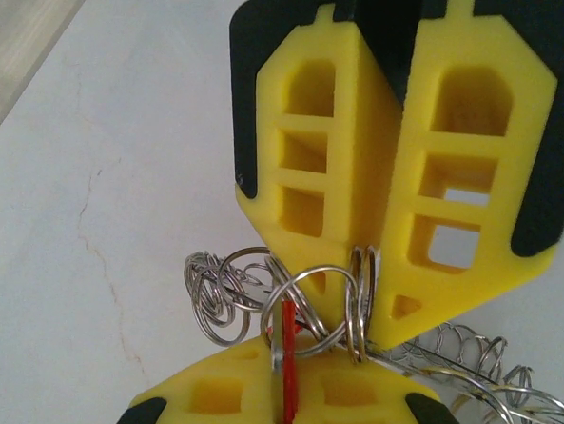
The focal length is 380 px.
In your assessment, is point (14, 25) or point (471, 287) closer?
point (471, 287)

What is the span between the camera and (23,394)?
0.27 metres

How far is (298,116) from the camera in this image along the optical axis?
0.234ft

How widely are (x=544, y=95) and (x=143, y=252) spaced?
283 millimetres

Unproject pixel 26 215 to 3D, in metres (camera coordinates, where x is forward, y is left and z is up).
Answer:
(0.367, 0.254, -0.004)

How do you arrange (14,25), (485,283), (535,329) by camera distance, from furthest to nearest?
(14,25), (535,329), (485,283)

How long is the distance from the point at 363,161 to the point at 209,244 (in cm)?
21.2

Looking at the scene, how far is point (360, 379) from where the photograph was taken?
70 mm

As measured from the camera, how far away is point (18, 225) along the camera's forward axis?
1.195 ft

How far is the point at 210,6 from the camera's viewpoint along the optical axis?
43.3cm

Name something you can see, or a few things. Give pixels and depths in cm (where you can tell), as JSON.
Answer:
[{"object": "small split ring", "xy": [361, 289]}, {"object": "red key", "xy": [288, 379], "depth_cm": 6.4}]

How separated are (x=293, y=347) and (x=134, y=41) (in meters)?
0.49

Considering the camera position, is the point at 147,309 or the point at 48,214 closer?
the point at 147,309

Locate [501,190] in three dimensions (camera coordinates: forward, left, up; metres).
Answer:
(0.056, -0.033, 0.003)

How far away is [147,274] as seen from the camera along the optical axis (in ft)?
0.91

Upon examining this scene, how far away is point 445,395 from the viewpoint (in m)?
0.18

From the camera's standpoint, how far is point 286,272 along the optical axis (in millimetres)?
82

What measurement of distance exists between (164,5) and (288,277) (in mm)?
504
